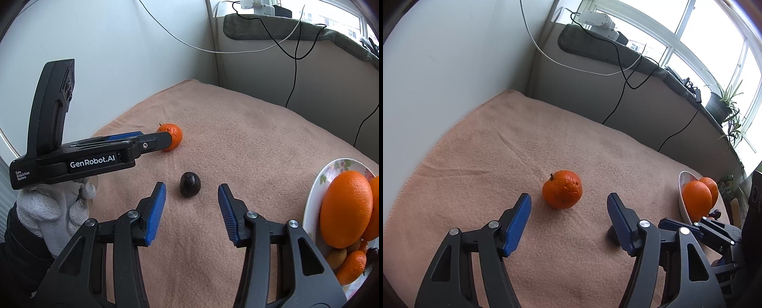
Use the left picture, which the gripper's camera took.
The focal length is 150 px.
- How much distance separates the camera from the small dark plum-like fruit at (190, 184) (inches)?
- 6.1 inches
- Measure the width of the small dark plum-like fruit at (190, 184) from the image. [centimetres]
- 2.3 centimetres
